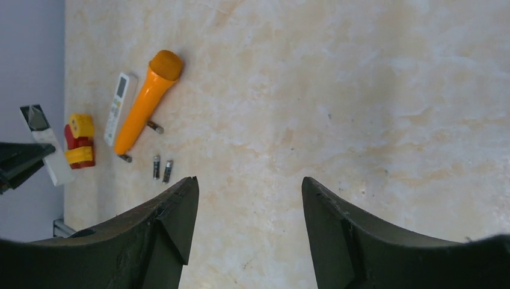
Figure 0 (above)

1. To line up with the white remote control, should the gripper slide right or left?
left
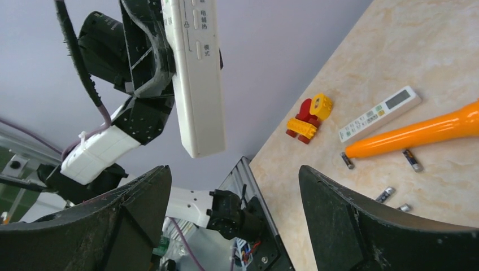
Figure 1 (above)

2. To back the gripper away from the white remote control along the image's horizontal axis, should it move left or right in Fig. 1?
left
